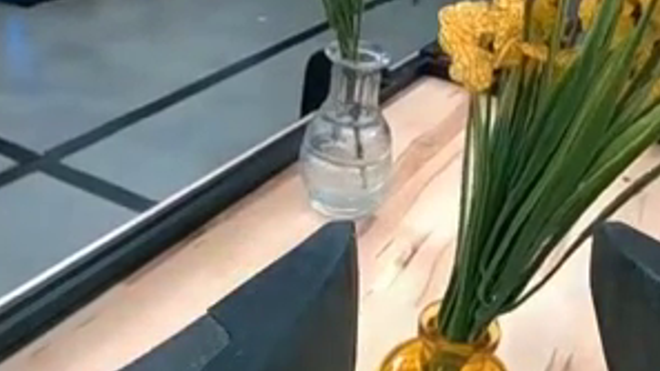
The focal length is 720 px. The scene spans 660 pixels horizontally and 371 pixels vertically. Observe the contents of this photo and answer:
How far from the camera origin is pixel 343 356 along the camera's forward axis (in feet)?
0.312

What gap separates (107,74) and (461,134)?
2.338m

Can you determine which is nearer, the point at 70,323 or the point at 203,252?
the point at 70,323

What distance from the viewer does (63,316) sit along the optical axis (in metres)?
0.453

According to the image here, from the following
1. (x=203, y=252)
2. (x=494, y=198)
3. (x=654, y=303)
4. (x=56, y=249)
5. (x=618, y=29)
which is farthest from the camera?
(x=56, y=249)

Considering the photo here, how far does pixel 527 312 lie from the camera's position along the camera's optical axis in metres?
0.496

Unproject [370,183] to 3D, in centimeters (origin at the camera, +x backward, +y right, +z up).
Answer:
(-56.9, 3.3, 0.2)

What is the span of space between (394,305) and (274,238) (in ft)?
0.352

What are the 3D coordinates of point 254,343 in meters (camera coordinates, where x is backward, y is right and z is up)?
(-0.071, -0.007, -0.015)

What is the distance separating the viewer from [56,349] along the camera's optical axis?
0.429 m

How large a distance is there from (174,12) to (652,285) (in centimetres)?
361.9

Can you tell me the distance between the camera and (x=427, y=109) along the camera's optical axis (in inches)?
30.60

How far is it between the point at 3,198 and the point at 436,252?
175.1cm

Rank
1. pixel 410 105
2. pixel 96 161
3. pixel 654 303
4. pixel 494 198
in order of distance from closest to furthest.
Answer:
pixel 654 303 → pixel 494 198 → pixel 410 105 → pixel 96 161

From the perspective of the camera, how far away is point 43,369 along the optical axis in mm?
416

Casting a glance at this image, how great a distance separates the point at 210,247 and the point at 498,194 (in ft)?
1.041

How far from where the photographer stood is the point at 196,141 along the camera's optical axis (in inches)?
95.30

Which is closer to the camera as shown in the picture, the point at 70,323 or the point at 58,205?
the point at 70,323

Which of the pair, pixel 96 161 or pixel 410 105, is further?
pixel 96 161

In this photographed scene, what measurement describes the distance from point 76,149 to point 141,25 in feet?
3.939

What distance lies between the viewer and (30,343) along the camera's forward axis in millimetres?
434

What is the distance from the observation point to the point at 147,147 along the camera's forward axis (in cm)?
234.5

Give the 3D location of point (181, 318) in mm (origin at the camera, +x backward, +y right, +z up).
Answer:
(-461, -90, -81)
